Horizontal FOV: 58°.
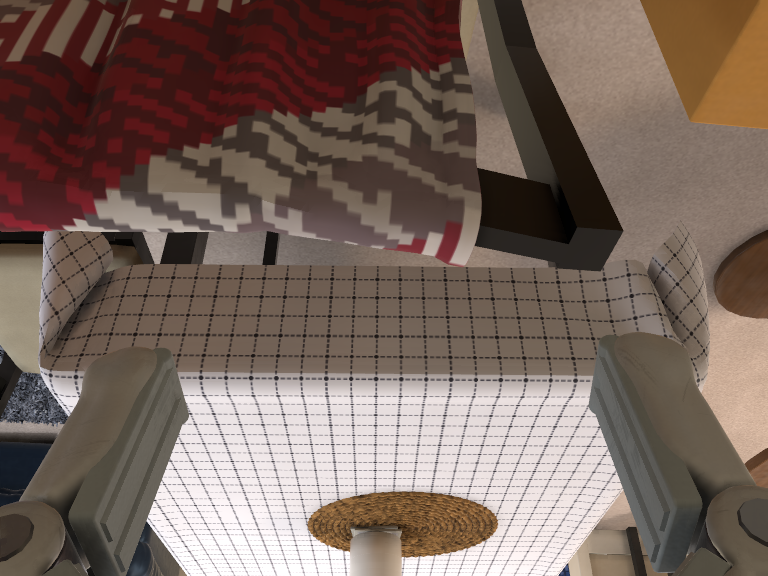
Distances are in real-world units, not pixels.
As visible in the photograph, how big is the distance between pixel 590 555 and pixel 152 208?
12.552ft

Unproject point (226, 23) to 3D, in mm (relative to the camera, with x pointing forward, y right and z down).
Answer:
(472, -107, -179)

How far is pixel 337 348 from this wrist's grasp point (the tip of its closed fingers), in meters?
0.912

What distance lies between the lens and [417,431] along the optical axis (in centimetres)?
113.0

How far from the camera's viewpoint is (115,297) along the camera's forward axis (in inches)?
42.61

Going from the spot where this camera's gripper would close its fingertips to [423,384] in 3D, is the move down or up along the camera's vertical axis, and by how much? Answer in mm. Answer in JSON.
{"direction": "down", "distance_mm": 125}

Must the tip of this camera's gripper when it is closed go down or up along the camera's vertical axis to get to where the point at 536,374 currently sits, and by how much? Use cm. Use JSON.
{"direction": "down", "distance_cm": 11.0}

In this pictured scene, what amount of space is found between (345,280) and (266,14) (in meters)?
0.663

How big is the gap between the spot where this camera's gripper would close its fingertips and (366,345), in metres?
0.914

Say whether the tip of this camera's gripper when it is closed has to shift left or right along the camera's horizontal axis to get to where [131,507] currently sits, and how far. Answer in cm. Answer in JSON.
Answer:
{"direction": "left", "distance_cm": 3.6}

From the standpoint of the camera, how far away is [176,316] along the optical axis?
41.64 inches

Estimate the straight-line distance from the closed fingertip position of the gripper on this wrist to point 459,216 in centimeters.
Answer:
27.9

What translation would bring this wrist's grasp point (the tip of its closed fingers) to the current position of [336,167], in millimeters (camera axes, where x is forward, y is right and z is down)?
(273, -27, -82)

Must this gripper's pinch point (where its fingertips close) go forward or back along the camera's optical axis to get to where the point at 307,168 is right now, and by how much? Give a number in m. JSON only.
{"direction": "forward", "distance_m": 0.276}

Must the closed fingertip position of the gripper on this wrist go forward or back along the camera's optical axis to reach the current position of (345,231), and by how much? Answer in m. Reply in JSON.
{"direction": "forward", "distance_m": 0.273}

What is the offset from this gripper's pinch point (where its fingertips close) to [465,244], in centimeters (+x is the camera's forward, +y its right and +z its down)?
(27.7, 4.6, -3.9)

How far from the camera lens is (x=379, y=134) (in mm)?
409

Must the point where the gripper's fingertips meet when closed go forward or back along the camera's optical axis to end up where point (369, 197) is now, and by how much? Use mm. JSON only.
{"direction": "forward", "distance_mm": 265}

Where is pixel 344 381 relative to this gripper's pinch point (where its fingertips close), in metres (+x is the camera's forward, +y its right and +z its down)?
(0.884, -0.057, 0.120)

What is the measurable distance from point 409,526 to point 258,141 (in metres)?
1.239
